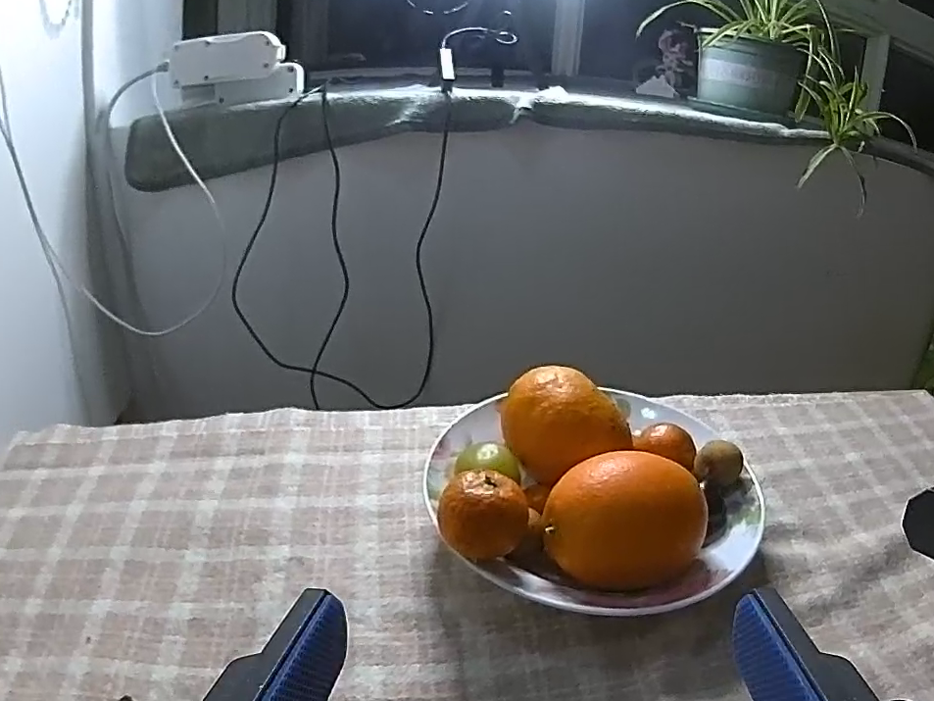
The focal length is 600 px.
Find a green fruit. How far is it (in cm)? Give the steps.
Location: (483, 453)
Edges: (459, 456), (518, 463)
Apparent span = sqrt((518 - 459)^2 + (463 - 456)^2) = 59 px
Physical span ≈ 3.0 cm
Depth = focal length * physical span / apparent span = 600 * 3.0 / 59 = 30.5 cm
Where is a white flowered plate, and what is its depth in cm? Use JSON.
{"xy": [734, 537], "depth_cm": 29.1}
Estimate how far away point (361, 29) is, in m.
1.079
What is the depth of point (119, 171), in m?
0.479
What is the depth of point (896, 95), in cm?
133.8
